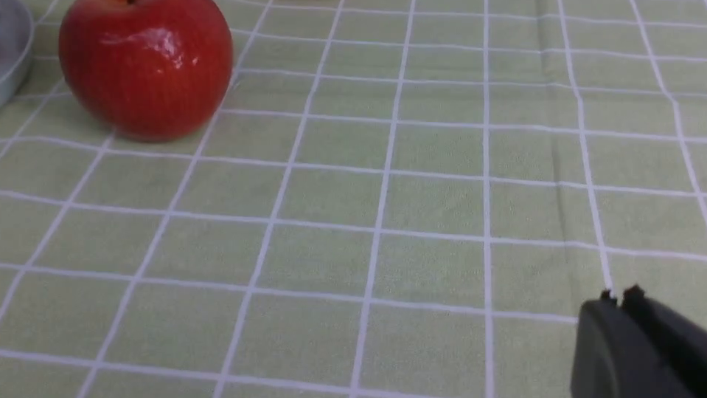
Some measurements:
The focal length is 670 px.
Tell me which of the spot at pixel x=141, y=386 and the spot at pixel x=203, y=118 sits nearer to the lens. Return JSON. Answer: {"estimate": "spot at pixel x=141, y=386"}
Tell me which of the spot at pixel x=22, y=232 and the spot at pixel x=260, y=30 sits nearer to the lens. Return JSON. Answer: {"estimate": "spot at pixel x=22, y=232"}
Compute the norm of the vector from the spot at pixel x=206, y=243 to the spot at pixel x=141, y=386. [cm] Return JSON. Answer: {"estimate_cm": 7.0}
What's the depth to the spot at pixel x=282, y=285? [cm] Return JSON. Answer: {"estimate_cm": 27.5}
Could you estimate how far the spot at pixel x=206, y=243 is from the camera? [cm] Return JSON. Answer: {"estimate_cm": 29.3}
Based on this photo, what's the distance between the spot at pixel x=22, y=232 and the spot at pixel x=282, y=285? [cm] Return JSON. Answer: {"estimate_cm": 12.3}
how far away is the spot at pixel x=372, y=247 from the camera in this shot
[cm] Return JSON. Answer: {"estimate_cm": 28.8}
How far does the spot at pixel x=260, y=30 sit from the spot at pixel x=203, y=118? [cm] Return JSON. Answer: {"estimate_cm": 11.2}
